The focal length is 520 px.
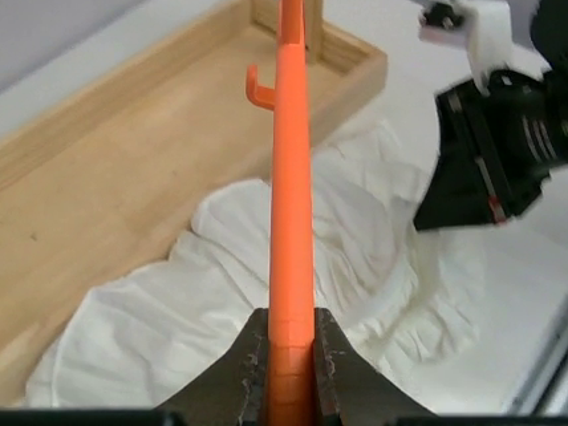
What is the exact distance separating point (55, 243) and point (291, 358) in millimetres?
505

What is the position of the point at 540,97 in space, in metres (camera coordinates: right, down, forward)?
(0.150, -0.067, 0.304)

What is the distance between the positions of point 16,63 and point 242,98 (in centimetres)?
30.8

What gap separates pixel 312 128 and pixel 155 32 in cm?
32.3

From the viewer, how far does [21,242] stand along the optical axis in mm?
555

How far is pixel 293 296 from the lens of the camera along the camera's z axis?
11.9 centimetres

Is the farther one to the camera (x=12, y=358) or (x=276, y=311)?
(x=12, y=358)

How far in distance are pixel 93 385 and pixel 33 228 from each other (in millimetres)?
218

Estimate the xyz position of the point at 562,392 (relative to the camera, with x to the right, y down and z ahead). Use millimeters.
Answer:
(247, 159, 439)

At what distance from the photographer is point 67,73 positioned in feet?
2.38

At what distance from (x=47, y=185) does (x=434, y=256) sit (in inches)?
17.17

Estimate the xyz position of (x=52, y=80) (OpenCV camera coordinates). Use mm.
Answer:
(-310, -176, 718)

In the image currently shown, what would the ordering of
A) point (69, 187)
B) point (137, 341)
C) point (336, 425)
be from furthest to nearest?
point (69, 187), point (137, 341), point (336, 425)

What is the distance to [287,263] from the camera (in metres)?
0.12

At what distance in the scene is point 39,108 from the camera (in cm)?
68.7

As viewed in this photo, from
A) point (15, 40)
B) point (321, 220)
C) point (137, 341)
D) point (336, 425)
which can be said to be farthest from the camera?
point (15, 40)

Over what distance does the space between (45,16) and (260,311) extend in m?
0.71

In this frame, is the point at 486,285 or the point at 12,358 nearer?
the point at 12,358

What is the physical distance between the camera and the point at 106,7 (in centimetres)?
77.9

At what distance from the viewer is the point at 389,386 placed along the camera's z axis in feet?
0.29

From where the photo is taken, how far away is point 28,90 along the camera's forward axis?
27.84 inches

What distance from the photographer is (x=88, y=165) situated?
2.021 ft

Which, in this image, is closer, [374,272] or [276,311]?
[276,311]
